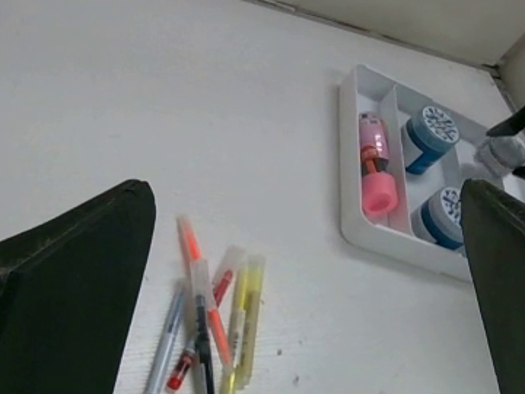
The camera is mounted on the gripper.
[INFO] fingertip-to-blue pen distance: 355 mm
